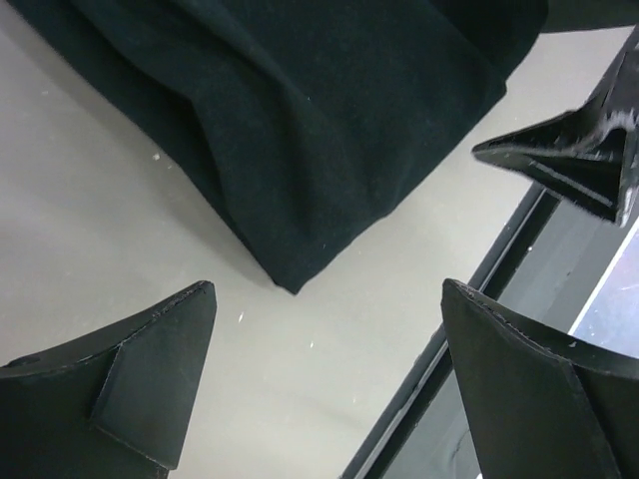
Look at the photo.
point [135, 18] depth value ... 13 centimeters
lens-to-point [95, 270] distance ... 17 centimeters
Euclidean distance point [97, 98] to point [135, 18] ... 4 centimeters
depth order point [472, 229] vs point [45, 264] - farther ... Point [472, 229]
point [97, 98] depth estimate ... 16 centimeters
